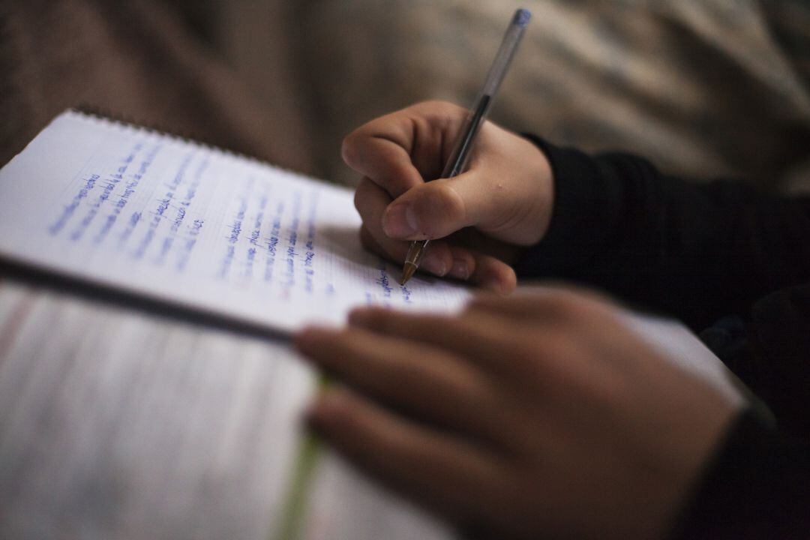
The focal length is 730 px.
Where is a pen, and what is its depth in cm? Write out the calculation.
Position in the image: (475, 123)
Edges: (402, 283), (523, 11)
Apparent size = √((523 − 402)² + (283 − 11)²) = 298 px
Real size ≈ 13.5 cm
Depth = focal length × real size ÷ apparent size = 730 × 13.5 ÷ 298 = 33.1 cm
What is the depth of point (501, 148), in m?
0.346
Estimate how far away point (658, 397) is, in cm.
21.8
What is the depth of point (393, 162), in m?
0.330
